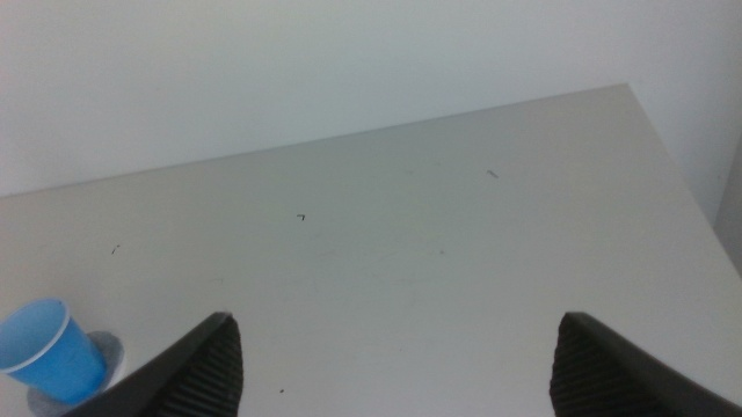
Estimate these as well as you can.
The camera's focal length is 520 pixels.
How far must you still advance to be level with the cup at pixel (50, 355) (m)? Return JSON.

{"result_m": 0.241}

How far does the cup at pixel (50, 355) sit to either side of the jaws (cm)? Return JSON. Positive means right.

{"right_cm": -25.5}

